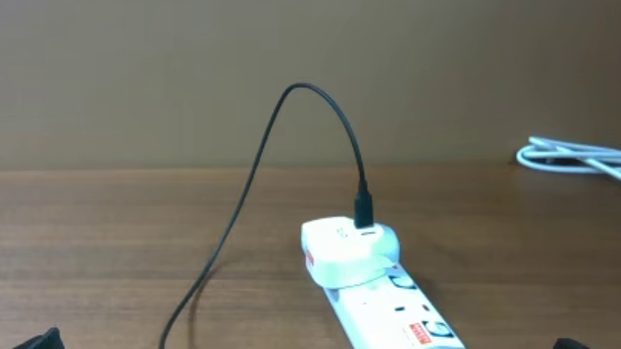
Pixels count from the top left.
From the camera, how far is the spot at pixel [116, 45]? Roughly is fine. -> Approx. 57 cm
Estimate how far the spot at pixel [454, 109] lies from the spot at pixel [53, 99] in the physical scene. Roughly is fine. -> Approx. 49 cm
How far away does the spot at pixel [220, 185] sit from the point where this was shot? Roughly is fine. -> Approx. 59 cm
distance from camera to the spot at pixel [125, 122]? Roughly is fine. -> Approx. 61 cm
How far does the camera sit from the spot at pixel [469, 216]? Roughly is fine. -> Approx. 52 cm
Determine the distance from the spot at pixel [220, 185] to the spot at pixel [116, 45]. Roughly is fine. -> Approx. 20 cm
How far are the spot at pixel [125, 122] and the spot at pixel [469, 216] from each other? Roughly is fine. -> Approx. 42 cm
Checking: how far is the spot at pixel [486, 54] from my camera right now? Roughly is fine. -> Approx. 59 cm
